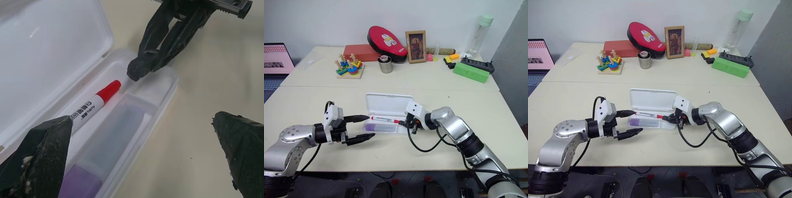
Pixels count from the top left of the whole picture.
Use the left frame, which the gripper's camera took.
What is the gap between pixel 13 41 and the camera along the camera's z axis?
16.3cm

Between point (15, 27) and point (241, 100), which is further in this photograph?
point (241, 100)

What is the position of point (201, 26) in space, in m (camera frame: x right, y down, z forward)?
(0.069, -0.072, 0.208)

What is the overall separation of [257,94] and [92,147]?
0.195m

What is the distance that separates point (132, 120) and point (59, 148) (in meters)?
0.123

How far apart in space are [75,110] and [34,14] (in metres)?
0.091

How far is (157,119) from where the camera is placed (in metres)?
0.206

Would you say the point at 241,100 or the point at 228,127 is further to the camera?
the point at 241,100

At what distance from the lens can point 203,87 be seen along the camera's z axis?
24.2cm

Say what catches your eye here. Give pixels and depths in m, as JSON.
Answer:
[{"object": "red marker", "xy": [90, 105], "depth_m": 0.201}, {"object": "purple marker", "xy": [96, 172], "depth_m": 0.164}]

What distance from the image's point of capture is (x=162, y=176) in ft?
0.556

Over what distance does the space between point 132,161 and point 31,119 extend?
0.320 feet

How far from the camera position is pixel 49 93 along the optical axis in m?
0.199

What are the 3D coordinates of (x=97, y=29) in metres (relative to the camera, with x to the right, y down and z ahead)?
(-0.039, -0.078, 0.236)

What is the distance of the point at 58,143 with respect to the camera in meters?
0.082

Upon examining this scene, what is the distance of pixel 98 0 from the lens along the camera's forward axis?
231 millimetres

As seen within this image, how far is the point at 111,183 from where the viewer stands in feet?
0.527

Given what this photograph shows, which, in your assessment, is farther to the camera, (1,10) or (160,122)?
(160,122)
